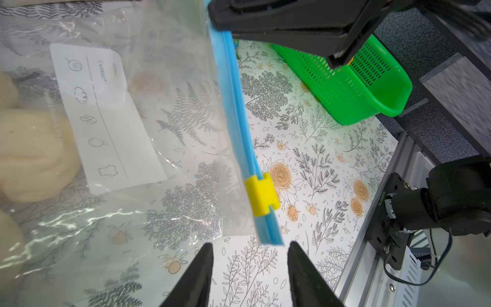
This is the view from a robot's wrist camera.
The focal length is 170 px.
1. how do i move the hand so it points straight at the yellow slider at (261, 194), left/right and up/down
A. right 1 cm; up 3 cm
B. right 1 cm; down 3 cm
A.
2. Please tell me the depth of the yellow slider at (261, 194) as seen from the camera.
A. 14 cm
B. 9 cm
B.
